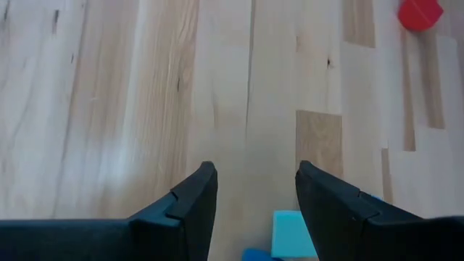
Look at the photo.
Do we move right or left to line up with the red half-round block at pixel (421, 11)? right
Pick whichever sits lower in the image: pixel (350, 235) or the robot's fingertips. pixel (350, 235)
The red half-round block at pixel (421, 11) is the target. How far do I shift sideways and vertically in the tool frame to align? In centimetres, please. 17.7 to the right, 9.0 up
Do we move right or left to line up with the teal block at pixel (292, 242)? right
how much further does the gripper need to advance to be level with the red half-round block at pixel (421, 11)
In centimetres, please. 16.5
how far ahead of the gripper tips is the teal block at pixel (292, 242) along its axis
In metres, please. 0.029
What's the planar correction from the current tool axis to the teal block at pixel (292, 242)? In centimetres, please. 3.0 to the right, 7.0 down
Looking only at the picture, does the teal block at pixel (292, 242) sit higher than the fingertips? no
